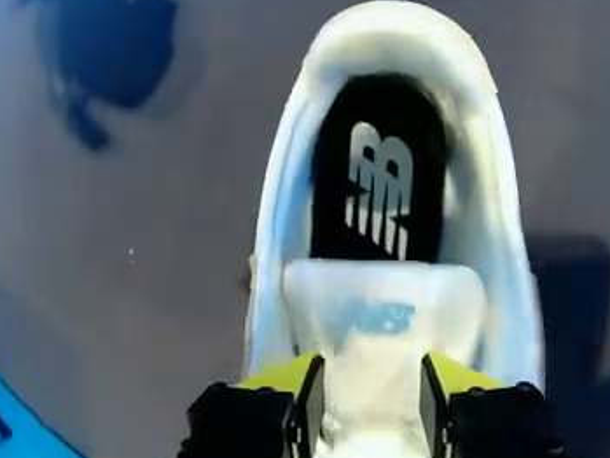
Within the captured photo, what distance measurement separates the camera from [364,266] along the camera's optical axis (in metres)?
0.11

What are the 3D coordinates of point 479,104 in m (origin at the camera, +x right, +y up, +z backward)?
(0.050, 0.036, -0.094)

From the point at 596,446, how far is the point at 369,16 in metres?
0.30

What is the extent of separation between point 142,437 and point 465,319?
27.9 centimetres

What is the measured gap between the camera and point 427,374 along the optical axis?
0.10 meters

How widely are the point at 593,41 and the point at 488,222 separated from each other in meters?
0.18

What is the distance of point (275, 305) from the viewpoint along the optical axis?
0.399 ft

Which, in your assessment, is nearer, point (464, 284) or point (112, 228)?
point (464, 284)

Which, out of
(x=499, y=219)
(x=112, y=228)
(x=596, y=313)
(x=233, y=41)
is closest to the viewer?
(x=499, y=219)

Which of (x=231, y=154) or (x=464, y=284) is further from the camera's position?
(x=231, y=154)

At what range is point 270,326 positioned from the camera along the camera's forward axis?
0.12 m

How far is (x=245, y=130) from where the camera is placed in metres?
0.21

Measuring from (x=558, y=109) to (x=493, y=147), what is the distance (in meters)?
0.12

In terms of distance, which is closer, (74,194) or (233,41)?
(233,41)

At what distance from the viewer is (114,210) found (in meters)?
0.24

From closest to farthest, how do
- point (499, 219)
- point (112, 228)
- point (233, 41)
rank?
point (499, 219) → point (233, 41) → point (112, 228)

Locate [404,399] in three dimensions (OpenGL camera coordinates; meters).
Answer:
(0.030, -0.055, -0.106)

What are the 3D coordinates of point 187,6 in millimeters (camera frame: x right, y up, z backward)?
(-92, 157, -224)

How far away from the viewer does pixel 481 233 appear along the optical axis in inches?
4.47

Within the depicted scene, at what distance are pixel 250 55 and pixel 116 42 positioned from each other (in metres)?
0.13

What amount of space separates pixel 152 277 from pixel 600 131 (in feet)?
0.99

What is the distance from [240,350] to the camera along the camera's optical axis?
8.79 inches

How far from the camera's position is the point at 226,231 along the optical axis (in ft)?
0.72
